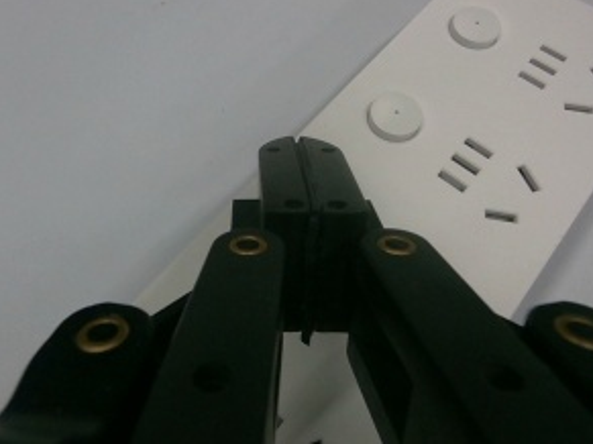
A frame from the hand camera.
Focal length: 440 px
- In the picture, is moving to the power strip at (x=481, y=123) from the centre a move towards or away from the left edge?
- away from
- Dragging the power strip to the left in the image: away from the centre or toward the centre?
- toward the centre
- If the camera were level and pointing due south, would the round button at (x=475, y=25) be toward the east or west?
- west
